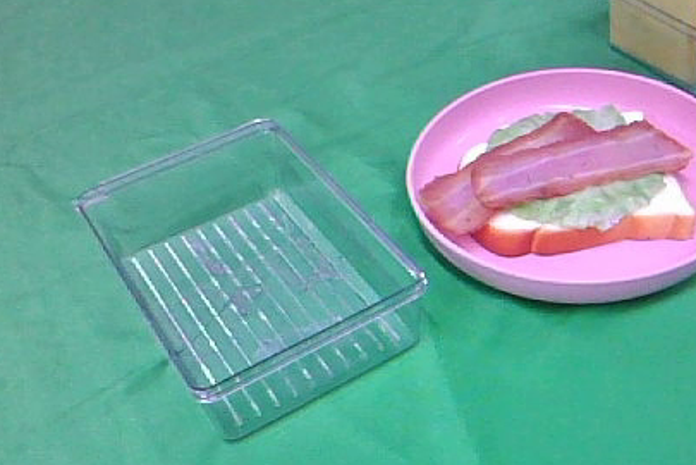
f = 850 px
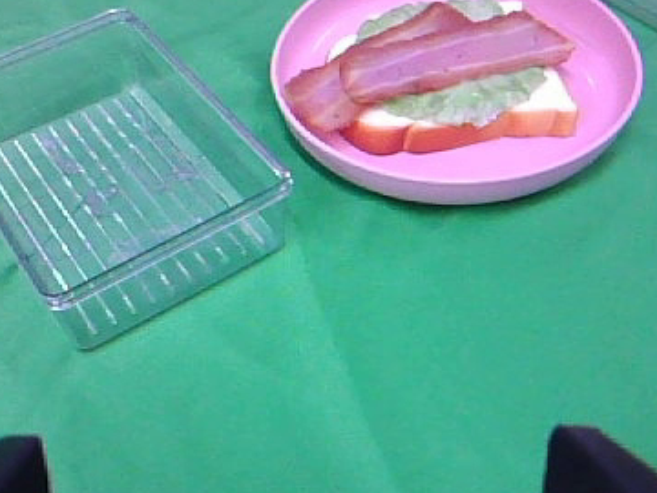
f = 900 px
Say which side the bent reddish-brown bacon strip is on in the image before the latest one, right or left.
right
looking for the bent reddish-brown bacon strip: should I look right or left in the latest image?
right
